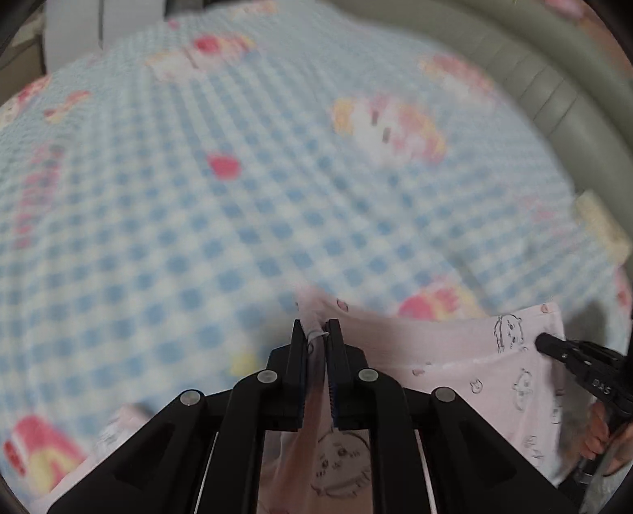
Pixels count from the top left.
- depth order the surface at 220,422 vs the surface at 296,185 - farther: surface at 296,185
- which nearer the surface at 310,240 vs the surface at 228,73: surface at 310,240
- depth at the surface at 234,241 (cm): 15.5
